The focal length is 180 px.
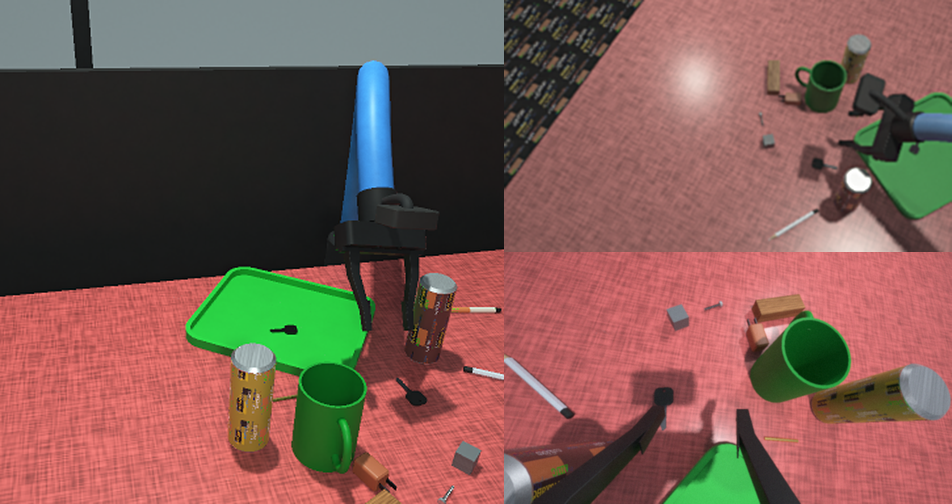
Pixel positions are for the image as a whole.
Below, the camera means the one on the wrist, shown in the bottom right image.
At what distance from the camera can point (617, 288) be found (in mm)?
274

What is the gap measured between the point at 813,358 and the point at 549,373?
346 mm

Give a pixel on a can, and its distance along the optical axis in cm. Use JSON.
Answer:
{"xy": [544, 467], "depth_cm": 10.6}

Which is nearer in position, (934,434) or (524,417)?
(524,417)

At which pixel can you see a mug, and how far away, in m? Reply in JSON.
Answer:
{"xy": [807, 358], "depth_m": 0.251}

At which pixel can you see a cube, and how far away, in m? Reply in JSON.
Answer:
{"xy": [678, 317], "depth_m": 0.254}

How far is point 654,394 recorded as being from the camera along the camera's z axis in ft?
0.783

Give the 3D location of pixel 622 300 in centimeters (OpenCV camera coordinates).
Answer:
(-16.2, -11.9, 27.0)

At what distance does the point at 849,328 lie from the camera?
1.120 ft

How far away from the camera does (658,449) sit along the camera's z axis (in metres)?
0.225

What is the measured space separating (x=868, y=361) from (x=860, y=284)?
0.181m

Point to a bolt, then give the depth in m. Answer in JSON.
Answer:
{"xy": [719, 305], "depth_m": 0.294}

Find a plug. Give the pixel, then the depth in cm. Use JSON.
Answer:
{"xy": [757, 336], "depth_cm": 26.9}

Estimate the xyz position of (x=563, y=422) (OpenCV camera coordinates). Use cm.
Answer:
(-19.9, 5.3, 21.4)

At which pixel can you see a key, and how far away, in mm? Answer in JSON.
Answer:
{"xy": [663, 400], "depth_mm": 238}

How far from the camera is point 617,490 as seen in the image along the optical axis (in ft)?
0.673

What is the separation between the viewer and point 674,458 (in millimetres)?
225

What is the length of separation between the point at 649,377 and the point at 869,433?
0.354 meters

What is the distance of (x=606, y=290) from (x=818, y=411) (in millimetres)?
371

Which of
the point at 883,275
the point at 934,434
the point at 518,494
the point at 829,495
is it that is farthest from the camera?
the point at 883,275

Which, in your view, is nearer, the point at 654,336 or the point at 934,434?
the point at 654,336

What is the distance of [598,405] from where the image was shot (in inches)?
8.88

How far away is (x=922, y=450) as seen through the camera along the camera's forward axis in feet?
0.974
